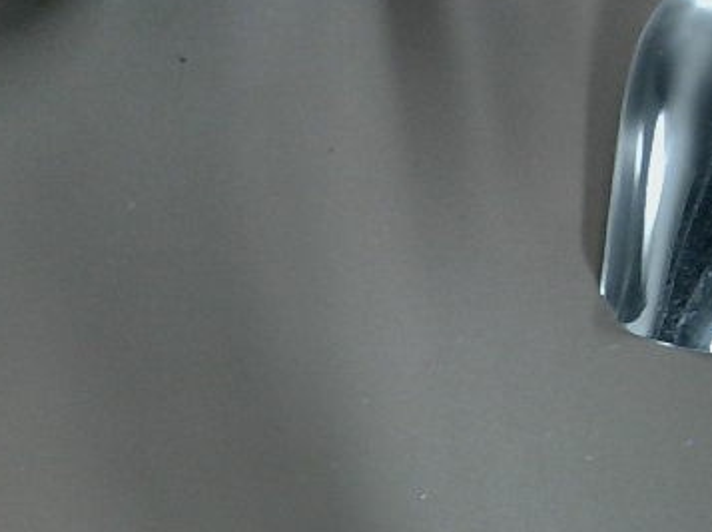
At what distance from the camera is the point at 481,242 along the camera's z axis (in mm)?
349

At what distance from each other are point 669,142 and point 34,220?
0.772 feet

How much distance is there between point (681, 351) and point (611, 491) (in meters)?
0.061

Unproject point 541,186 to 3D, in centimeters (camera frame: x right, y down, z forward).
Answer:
(7.0, -3.0, 34.6)

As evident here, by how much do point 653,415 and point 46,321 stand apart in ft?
0.773

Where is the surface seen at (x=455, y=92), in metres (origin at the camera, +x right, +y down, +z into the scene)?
(0.037, -0.065, 0.346)

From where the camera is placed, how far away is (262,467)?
0.359 metres

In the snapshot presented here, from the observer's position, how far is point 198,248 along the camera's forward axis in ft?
1.167

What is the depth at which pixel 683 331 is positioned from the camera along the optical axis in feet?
1.097

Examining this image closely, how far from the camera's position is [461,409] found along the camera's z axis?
0.353 meters

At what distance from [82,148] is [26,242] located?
42 mm

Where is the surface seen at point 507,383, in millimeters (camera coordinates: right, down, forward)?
(58, 45, 351)

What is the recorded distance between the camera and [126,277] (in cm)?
35.8

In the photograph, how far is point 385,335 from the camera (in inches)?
13.90

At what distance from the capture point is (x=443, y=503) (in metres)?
0.356

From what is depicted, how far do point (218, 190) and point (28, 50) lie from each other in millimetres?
86

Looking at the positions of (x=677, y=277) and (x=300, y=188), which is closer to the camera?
(x=677, y=277)

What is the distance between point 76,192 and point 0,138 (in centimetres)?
3.4

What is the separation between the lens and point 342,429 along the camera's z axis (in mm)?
356
